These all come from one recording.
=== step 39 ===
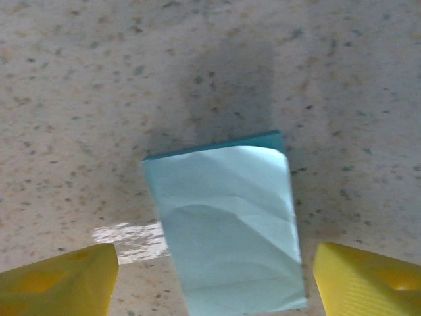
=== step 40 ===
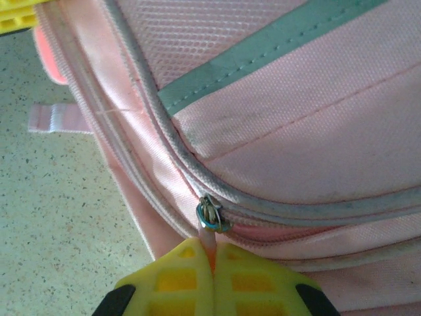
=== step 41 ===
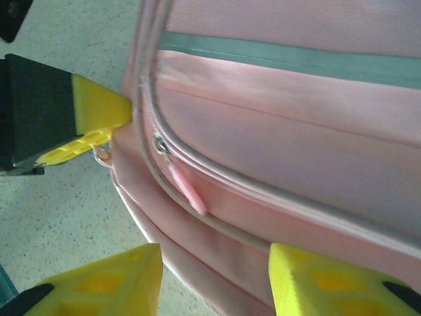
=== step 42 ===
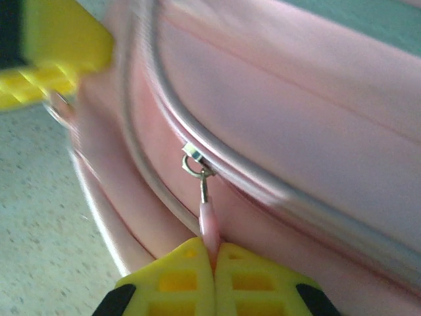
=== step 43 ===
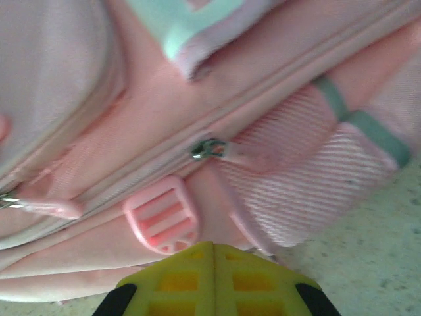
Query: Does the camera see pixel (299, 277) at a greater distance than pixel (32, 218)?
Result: No.
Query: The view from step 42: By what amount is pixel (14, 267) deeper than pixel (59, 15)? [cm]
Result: 11.2
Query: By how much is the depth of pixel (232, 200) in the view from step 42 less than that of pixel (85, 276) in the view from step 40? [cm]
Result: 11.4
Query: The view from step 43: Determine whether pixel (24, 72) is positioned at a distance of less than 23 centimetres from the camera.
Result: Yes.
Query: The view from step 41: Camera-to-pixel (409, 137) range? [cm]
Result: 10.0
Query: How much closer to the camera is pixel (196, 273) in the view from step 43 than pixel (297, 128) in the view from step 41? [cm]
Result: 4.7
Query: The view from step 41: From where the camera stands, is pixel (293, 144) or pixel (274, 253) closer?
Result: pixel (274, 253)
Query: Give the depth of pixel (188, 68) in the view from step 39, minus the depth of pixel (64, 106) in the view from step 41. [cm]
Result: -5.3
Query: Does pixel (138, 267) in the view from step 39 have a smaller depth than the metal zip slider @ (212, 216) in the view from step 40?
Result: No.
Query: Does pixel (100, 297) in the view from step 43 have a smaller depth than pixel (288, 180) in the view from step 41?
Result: No.
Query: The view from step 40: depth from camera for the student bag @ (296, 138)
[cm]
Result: 7.6
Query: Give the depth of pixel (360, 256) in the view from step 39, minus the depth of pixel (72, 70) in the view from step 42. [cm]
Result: -2.8
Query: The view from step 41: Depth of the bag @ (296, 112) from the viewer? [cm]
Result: 11.6
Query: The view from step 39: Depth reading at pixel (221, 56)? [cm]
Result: 8.5
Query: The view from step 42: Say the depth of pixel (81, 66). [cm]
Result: 10.3
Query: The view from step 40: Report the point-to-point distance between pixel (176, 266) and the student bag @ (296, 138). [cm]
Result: 5.1
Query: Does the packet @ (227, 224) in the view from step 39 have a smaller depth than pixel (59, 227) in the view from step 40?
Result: Yes.
